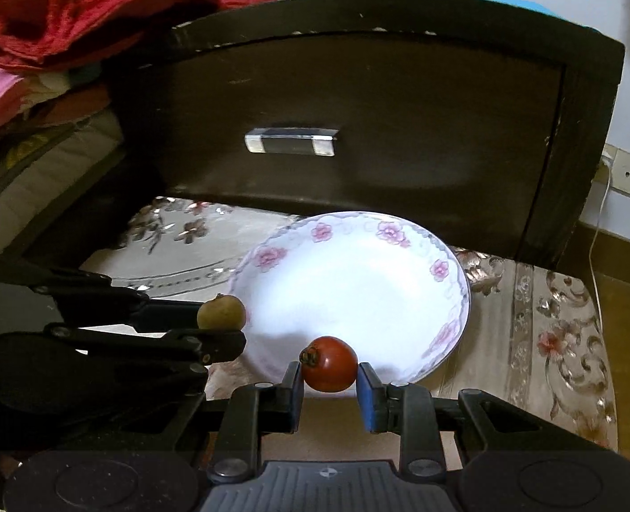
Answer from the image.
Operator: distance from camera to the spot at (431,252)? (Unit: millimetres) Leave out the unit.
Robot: 254
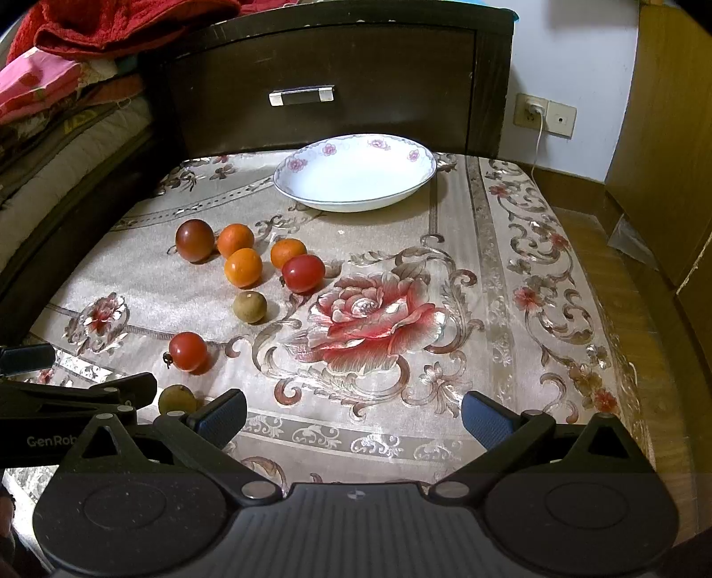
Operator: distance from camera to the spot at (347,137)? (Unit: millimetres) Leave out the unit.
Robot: 389
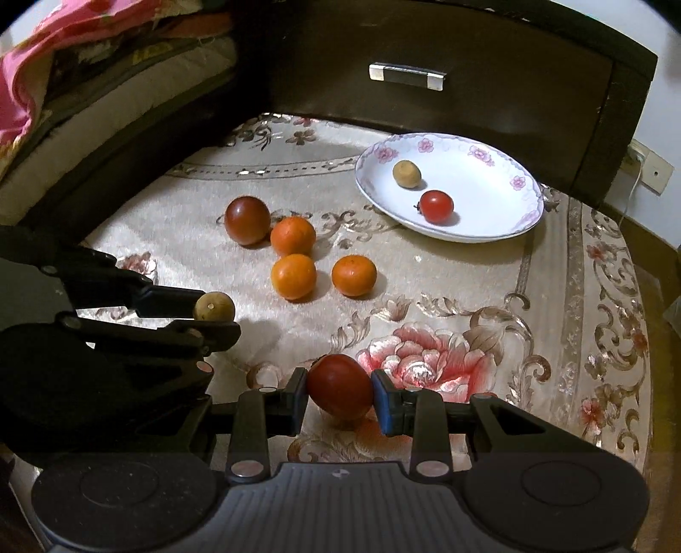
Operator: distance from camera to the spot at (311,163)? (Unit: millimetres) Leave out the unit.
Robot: 337
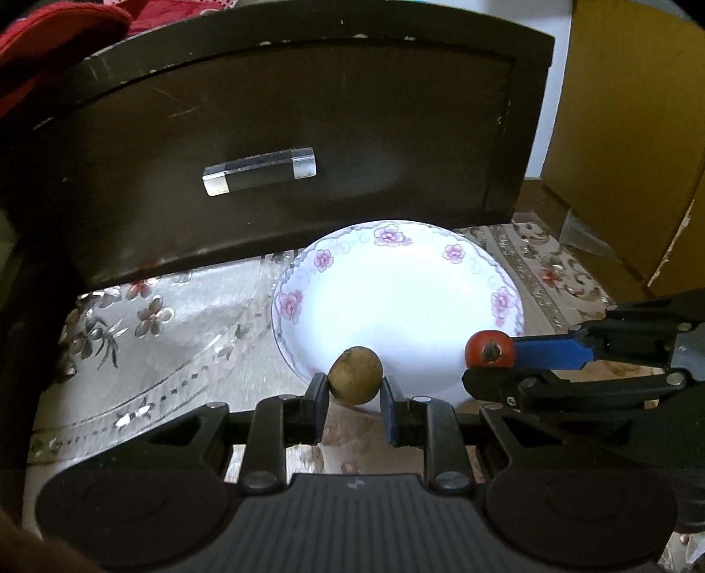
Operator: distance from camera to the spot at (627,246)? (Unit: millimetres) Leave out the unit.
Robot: 531
